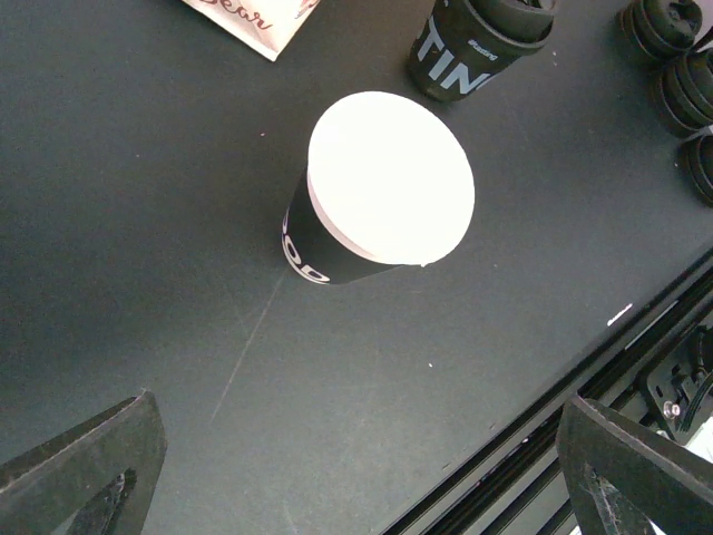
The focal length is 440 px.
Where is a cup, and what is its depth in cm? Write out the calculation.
Pixel: (384, 197)
Edges: (304, 171), (468, 227)
Apparent size = √((468 - 304)² + (227 - 171)²) = 173 px
Real size ≈ 8.3 cm
Depth = focal length × real size / apparent size = 440 × 8.3 / 173 = 21.1 cm
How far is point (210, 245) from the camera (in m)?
0.273
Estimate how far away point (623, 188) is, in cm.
45.7
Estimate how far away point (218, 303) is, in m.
0.266
